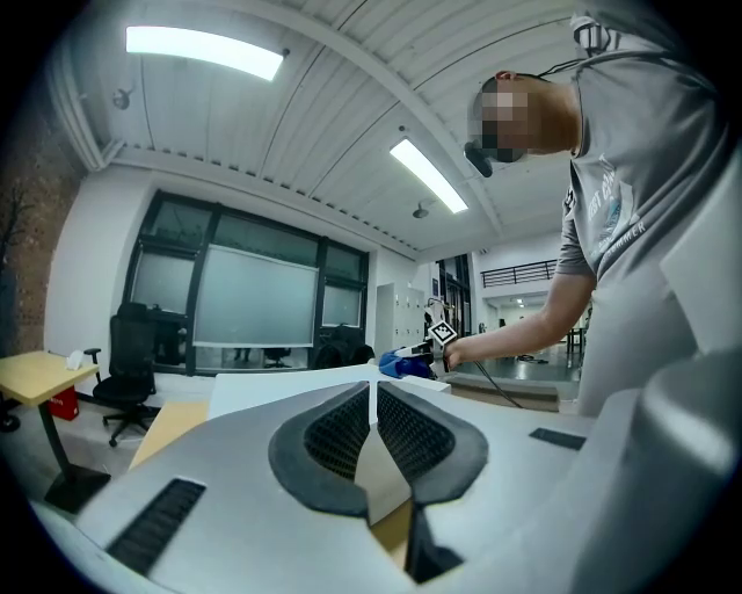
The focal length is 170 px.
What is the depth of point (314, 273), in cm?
281.1
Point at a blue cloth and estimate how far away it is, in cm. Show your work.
Pixel: (392, 366)
Opposite edges: (379, 364), (427, 364)
Apparent size = 427 - 379 = 48 px
Physical size: about 13.5 cm
Depth = focal length * physical size / apparent size = 170 * 13.5 / 48 = 47.8 cm
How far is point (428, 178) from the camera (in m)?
1.47
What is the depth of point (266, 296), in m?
2.28
